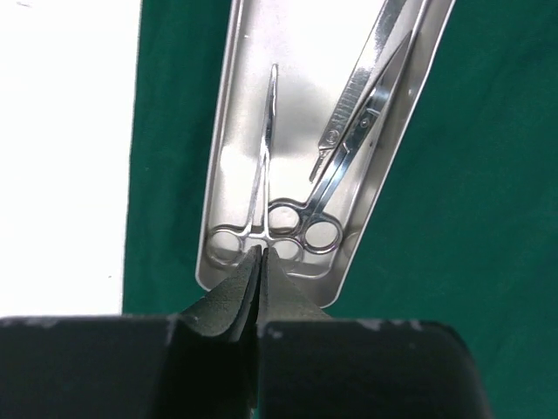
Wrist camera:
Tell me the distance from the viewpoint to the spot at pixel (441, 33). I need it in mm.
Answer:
Roughly 161 millimetres
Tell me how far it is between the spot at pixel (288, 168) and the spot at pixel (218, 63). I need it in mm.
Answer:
Roughly 68 millimetres
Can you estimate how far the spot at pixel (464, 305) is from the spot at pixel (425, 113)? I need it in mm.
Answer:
Roughly 152 millimetres
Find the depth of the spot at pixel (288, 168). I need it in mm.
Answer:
Roughly 201 millimetres
